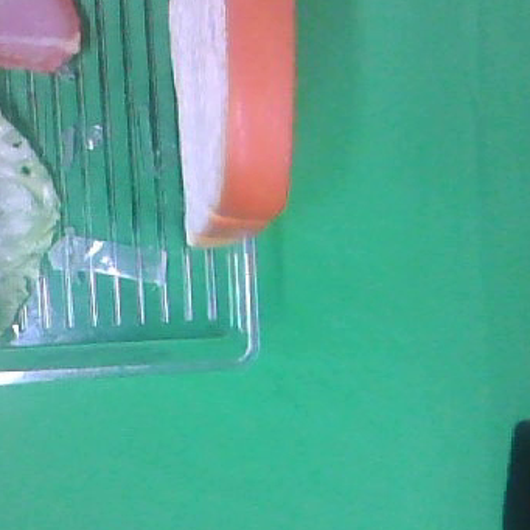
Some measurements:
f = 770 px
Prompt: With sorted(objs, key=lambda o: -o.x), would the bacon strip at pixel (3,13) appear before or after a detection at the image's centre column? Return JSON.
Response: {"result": "after"}

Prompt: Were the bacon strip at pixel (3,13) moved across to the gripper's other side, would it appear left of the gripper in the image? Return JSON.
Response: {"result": "no"}

